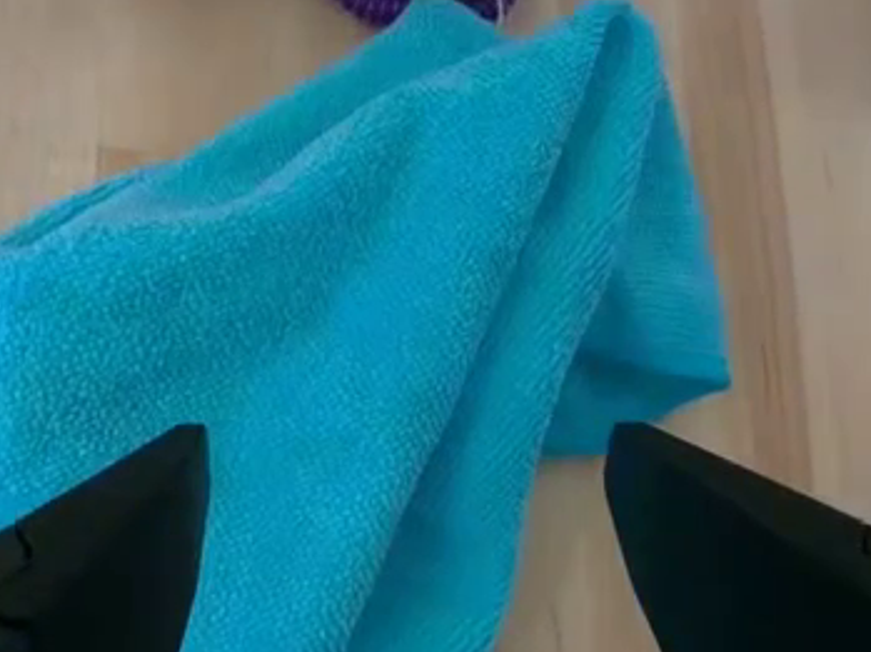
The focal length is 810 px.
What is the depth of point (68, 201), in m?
0.185
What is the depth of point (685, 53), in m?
0.259
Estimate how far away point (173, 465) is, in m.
0.090
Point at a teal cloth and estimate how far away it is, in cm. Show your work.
Pixel: (398, 291)
Endpoints: (41, 213), (507, 601)
Size in pixels = sqrt((507 - 41)**2 + (601 - 213)**2) = 606 px
True size ~ 13.7 cm
Depth = focal length * true size / size in pixels = 810 * 13.7 / 606 = 18.3 cm
